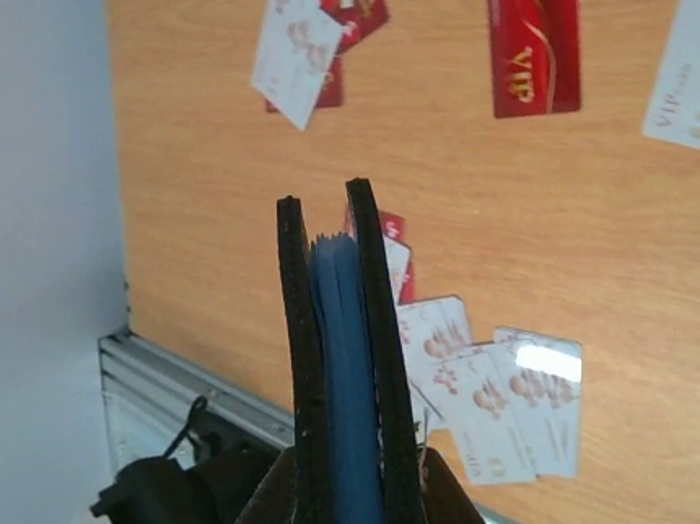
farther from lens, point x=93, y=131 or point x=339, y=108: Point x=93, y=131.
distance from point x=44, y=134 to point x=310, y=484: 72.4 cm.
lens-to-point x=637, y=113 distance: 31.7 cm.
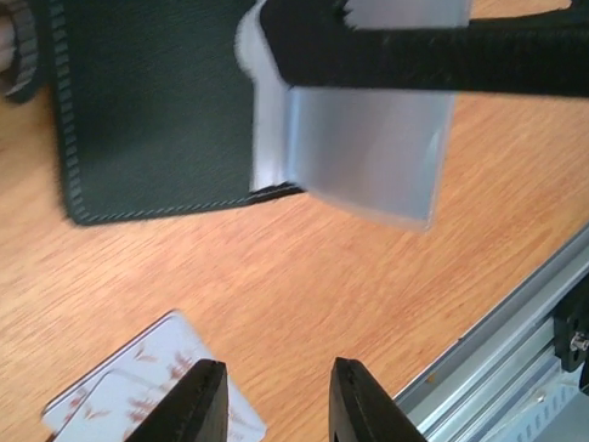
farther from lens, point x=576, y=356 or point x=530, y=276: Point x=576, y=356.
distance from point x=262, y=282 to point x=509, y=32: 13.7 cm.
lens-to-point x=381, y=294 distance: 23.0 cm.
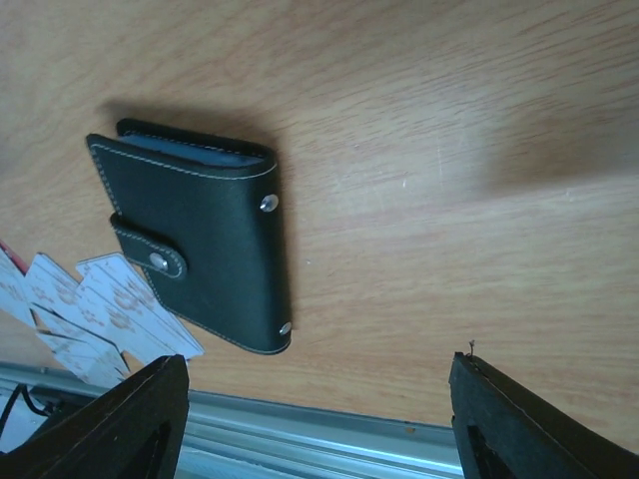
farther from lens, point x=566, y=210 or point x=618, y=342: Point x=618, y=342.
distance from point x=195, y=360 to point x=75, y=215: 12.3 cm.
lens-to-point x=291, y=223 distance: 15.5 cm.
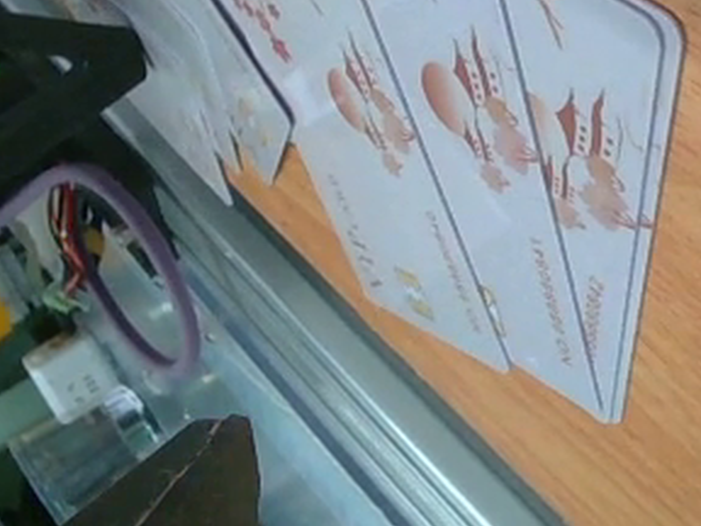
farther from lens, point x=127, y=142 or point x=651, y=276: Point x=127, y=142.
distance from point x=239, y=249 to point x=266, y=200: 4.8 cm.
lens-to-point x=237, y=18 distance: 19.6 cm.
